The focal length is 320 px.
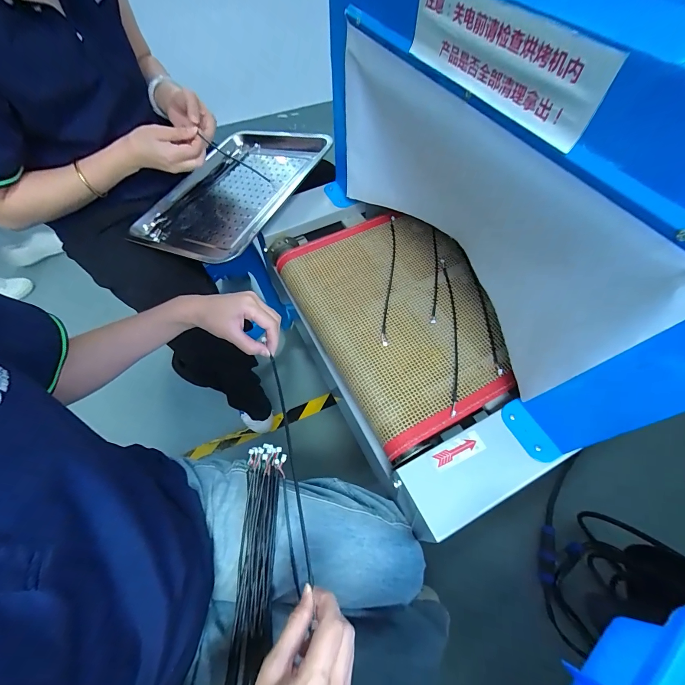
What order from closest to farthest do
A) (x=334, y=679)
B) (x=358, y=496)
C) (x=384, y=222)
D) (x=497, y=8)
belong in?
(x=334, y=679) → (x=497, y=8) → (x=358, y=496) → (x=384, y=222)

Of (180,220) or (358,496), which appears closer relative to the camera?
(358,496)

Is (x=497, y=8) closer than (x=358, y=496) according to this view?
Yes

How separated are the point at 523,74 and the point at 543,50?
0.067 feet

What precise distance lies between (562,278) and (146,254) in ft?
2.21

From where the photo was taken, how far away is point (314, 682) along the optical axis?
0.691ft

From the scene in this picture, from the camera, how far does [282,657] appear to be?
9.22 inches

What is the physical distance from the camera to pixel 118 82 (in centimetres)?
58.0

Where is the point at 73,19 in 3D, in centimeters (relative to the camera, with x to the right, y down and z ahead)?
(-43.0, -51.6, 51.7)

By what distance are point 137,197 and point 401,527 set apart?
76.8cm

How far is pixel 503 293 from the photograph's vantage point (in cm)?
43.9

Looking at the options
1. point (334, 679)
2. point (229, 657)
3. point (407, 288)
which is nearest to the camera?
point (334, 679)

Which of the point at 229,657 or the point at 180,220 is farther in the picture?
the point at 180,220

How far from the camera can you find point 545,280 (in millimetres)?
365

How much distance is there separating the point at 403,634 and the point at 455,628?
492 millimetres

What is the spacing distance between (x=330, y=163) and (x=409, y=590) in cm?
88.4

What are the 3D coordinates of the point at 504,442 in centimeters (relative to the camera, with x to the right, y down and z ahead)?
(20.1, 12.4, 40.3)

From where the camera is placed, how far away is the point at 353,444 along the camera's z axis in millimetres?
955

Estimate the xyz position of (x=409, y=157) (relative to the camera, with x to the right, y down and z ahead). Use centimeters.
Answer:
(9.5, -25.9, 45.4)

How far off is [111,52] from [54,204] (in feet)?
0.92

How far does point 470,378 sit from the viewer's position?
1.516 ft

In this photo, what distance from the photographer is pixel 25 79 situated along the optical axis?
472 millimetres

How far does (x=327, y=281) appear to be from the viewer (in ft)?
1.82
